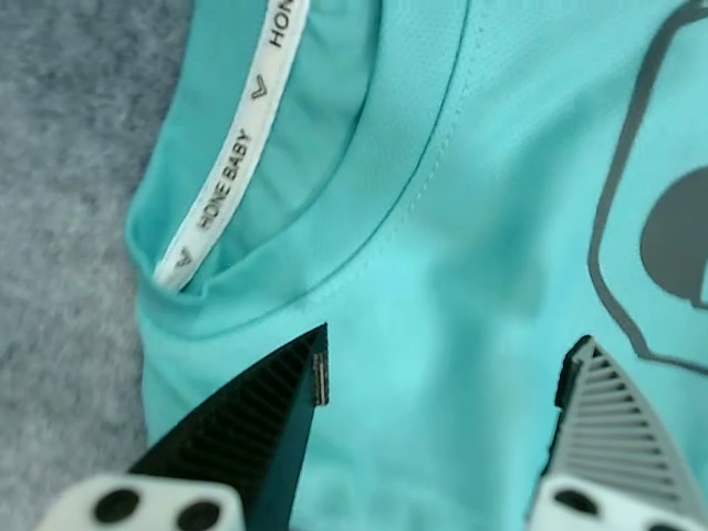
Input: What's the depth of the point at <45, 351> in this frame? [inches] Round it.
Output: The point at <45, 351> lies at roughly 6 in from the camera.
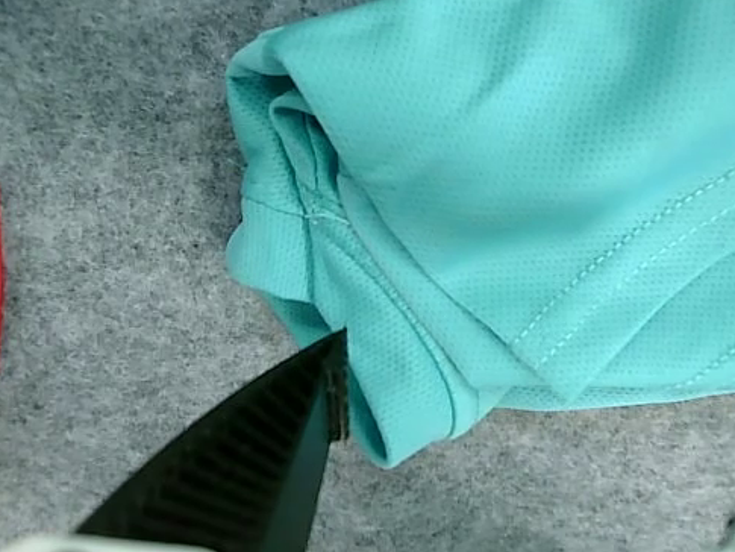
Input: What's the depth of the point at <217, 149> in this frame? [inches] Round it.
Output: The point at <217, 149> lies at roughly 6 in from the camera.
